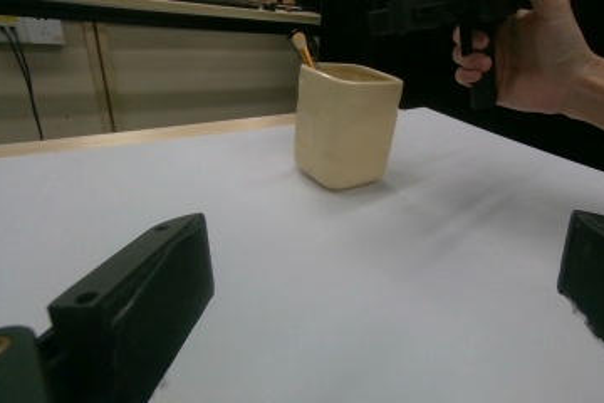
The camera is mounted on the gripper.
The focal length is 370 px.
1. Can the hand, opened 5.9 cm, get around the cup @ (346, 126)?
no
